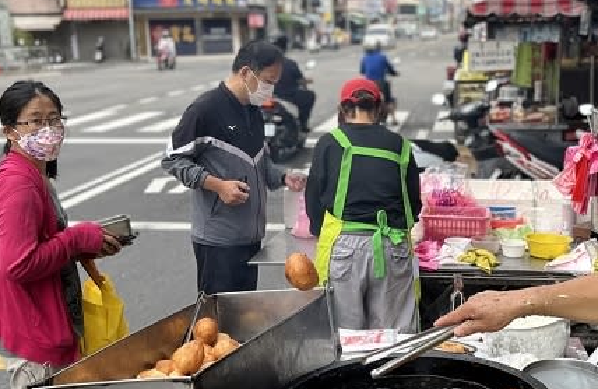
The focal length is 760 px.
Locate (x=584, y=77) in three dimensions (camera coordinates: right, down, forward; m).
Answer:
(4.25, -1.74, 10.98)

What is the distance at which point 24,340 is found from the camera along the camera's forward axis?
3212 millimetres

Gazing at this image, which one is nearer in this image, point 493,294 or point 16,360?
point 493,294

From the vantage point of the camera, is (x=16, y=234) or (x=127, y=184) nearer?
(x=16, y=234)

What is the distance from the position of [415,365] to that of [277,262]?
201cm

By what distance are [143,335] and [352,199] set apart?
1638 mm

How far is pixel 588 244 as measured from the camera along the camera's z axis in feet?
15.0

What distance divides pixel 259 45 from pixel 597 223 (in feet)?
7.90

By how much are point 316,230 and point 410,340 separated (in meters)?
1.99

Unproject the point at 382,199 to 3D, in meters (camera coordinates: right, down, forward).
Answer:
(0.47, 0.03, 4.22)

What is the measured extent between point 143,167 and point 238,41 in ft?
148

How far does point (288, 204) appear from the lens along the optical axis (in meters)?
5.44

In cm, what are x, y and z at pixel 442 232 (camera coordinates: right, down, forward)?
(95, 25, 498)

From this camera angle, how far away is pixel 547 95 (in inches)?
488

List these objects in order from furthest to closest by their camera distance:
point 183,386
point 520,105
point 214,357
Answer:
point 520,105 > point 214,357 > point 183,386

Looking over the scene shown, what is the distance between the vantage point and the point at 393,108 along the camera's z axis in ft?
52.1

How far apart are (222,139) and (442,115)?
45.4 ft

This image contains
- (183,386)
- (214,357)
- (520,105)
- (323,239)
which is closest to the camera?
(183,386)

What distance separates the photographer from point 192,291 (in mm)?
6839

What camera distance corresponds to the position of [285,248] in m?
5.18

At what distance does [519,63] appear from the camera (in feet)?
42.5

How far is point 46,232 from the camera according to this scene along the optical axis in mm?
3312

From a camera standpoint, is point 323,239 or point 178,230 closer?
point 323,239
